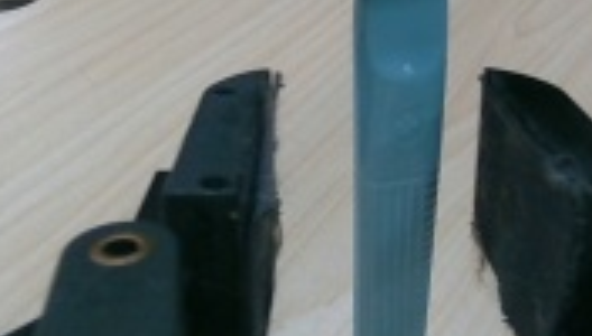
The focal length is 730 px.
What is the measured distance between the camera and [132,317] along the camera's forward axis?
2.94 inches

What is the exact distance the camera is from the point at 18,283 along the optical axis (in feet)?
0.849

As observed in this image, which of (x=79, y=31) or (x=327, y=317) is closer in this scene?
(x=327, y=317)

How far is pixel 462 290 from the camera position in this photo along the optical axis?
254 millimetres

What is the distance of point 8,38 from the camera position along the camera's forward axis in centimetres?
37.6

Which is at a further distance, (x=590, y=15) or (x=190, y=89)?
(x=590, y=15)

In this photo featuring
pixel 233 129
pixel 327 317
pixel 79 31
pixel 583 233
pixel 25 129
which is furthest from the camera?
pixel 79 31

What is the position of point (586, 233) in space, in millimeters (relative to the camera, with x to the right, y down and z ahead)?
(34, 8, 86)

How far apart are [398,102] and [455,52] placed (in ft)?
0.913

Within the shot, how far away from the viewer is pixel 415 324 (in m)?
0.122

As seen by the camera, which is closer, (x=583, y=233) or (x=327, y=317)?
(x=583, y=233)

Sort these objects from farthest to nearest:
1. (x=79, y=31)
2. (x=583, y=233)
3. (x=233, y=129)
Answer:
(x=79, y=31), (x=233, y=129), (x=583, y=233)

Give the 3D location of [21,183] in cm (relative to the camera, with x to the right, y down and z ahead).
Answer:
(-10.8, 0.5, 29.5)

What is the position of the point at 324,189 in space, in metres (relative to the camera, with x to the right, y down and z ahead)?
(0.011, 0.008, 0.291)

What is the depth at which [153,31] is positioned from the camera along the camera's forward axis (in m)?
0.378

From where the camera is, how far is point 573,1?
39.9 centimetres

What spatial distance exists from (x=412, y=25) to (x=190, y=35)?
296 mm

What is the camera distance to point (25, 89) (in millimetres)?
342

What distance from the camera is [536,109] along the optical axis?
4.01 inches

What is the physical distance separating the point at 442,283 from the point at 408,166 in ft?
0.528

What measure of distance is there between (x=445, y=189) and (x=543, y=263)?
19.7 cm

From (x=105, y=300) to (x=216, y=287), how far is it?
0.063 feet

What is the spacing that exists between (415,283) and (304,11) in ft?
0.967
